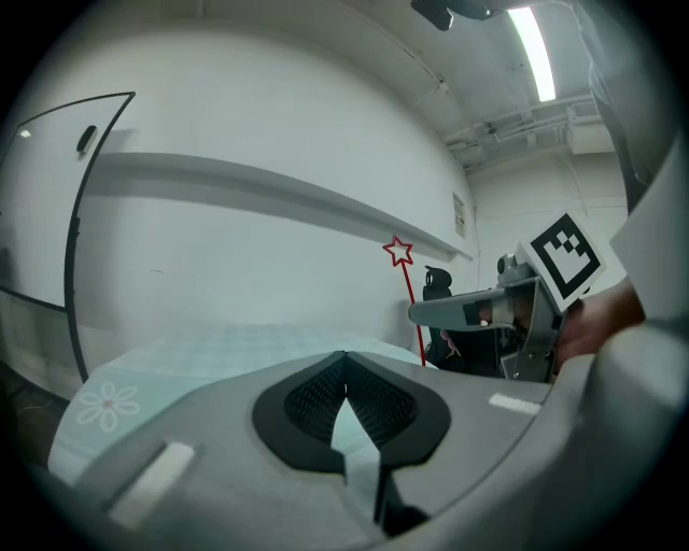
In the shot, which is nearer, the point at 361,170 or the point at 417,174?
the point at 361,170

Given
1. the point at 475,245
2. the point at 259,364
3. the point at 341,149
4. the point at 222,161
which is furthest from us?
the point at 475,245

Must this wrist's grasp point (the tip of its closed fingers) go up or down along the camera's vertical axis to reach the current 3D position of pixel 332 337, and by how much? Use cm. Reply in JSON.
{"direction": "down", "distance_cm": 24.6}

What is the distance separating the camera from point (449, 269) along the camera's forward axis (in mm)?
1920

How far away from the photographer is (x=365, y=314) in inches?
45.57

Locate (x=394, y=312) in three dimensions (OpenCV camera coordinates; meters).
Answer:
(0.429, 0.335, 1.335)

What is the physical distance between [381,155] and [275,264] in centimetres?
107.0

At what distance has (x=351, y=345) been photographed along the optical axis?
25.60 inches

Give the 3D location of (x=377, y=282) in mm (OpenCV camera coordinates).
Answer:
(251, 68, 1218)

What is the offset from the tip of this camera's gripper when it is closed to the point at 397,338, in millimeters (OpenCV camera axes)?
(475, 535, 1261)

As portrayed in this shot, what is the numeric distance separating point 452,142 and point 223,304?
10.428ft

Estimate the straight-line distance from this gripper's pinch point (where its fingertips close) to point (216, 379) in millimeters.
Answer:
444

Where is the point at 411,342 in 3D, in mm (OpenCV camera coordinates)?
(681, 701, 1499)

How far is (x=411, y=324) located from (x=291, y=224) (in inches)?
54.39

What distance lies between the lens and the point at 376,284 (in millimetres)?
1211

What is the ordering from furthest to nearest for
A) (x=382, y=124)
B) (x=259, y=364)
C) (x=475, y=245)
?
(x=475, y=245) > (x=382, y=124) > (x=259, y=364)

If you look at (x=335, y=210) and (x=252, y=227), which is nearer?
(x=252, y=227)

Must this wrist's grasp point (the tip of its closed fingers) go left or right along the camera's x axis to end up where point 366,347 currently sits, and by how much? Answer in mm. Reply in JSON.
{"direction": "right", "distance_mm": 86}

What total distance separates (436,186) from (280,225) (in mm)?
1642

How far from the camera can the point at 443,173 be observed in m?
1.625

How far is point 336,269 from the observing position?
102.3cm

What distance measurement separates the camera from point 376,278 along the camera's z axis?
1.210 metres

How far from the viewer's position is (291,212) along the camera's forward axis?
2.818 feet

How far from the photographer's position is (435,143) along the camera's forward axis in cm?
160.3

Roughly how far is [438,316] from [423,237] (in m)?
1.545

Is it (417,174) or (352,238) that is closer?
(352,238)

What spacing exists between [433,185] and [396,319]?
4.610ft
